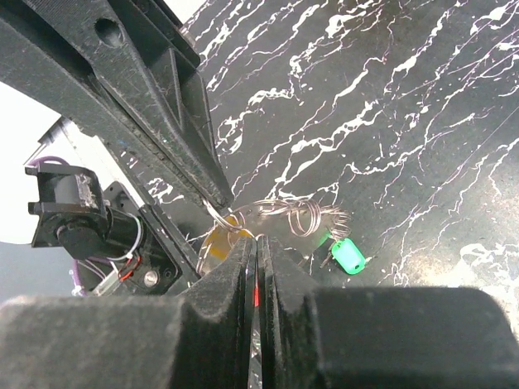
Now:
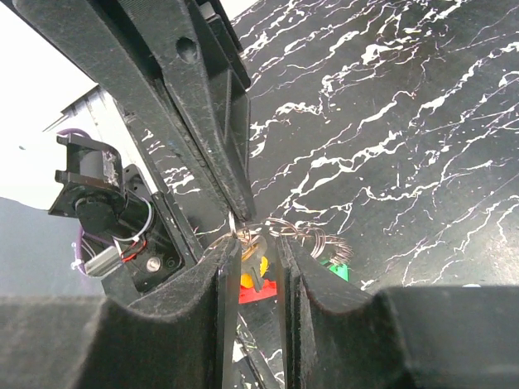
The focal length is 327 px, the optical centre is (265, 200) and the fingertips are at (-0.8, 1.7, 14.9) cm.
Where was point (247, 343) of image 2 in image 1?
[256, 341]
